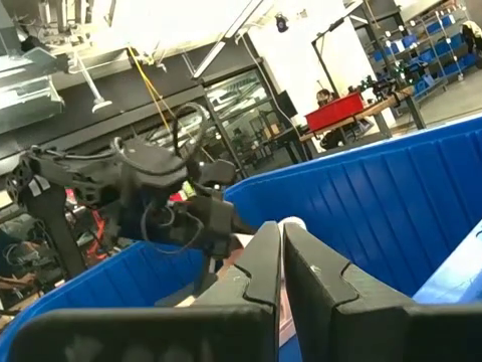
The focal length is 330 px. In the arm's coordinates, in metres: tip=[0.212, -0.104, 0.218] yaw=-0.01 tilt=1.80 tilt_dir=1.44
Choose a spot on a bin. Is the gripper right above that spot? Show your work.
Bin: at (393, 197)
Spot straight below the gripper: (332, 325)
Error right in the picture ~ 0.113 m
Error up in the picture ~ 0.251 m
Picture right, in the arm's axes = (cos(yaw), sin(yaw)) = (cos(-0.01), sin(-0.01)) = (1.000, -0.010)
Picture up, in the arm's axes = (-sin(yaw), cos(yaw)) = (0.010, 1.000)
Move = error right * picture right + error up * picture up = 0.113 * (1.000, -0.010) + 0.251 * (0.010, 1.000) = (0.116, 0.250) m
Goal = tip + move = (0.212, -0.104) + (0.116, 0.250) = (0.328, 0.146) m
Length of the move = sqrt(0.116**2 + 0.250**2) = 0.276 m
Lined up (within 0.02 m)? 0.276 >= 0.02, so no
